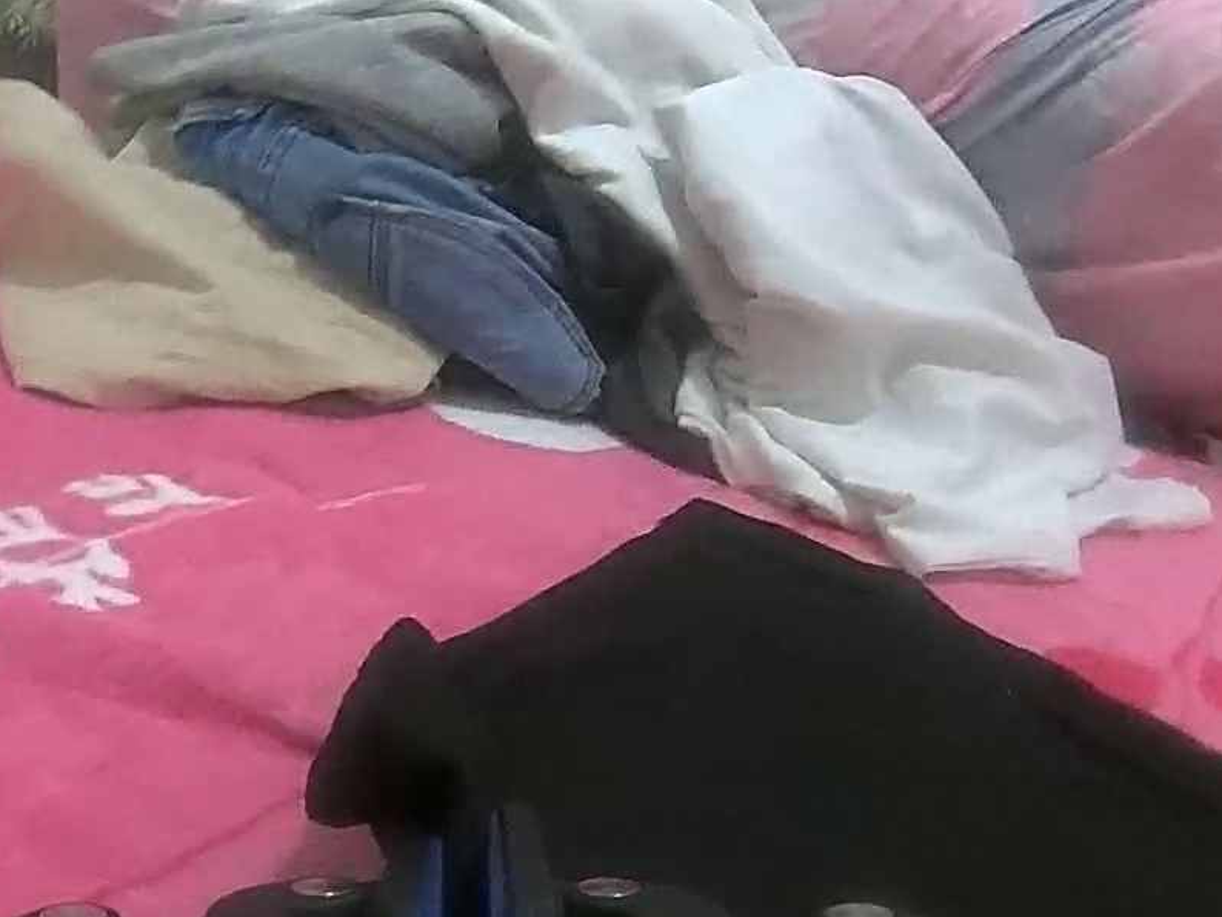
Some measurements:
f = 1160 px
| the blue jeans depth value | 44.8 cm |
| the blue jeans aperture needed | 6.1 cm |
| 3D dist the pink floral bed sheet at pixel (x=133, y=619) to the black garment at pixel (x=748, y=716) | 15.4 cm |
